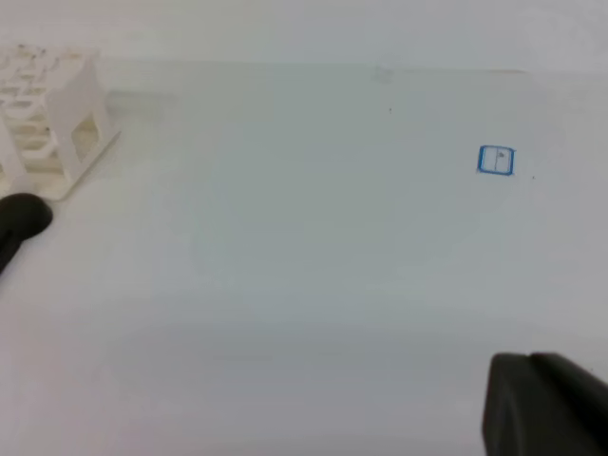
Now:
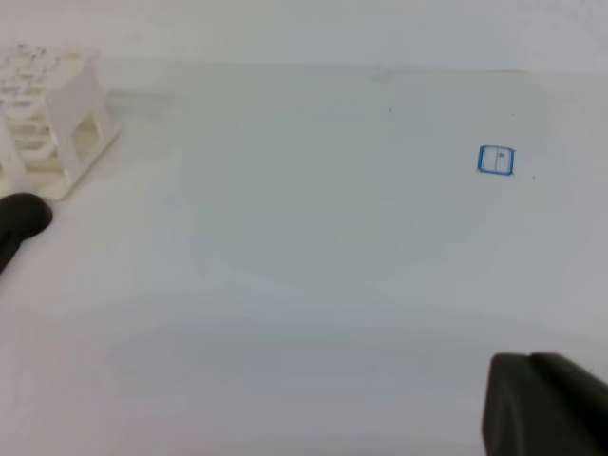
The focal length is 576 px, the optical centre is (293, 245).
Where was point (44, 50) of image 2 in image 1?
[44, 50]
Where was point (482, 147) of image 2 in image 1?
[482, 147]
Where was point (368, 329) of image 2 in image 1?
[368, 329]
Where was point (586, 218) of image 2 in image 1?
[586, 218]
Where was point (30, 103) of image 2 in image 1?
[30, 103]
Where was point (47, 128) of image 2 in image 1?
[46, 128]
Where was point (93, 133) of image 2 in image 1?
[93, 133]
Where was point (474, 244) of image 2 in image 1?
[474, 244]
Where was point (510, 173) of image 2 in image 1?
[510, 173]
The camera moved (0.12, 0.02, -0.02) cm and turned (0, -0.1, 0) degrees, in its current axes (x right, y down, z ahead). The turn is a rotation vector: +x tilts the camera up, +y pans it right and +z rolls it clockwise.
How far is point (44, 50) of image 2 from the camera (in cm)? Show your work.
Same point in image 1: (44, 50)
Lens distortion: small
Corrected for the turn = (44, 50) rotated by (0, 0.1, 0) degrees = (45, 50)
Shift in x = 45 - 44 = 1 px, too small to triangulate
Estimated depth ≈ 41.4 cm
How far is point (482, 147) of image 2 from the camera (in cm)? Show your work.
Same point in image 1: (482, 147)
Lens distortion: small
Corrected for the turn = (482, 147) rotated by (0, 0.1, 0) degrees = (483, 147)
Shift in x = 483 - 482 = 1 px, too small to triangulate
Estimated depth ≈ 46.1 cm
